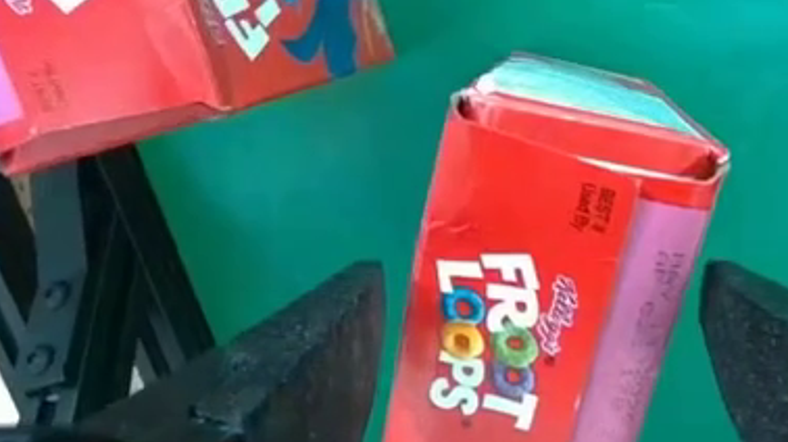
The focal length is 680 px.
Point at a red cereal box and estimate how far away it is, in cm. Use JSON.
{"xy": [582, 172], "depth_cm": 9.7}
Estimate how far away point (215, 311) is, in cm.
25.0
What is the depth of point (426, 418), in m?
0.11
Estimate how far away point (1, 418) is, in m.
0.27
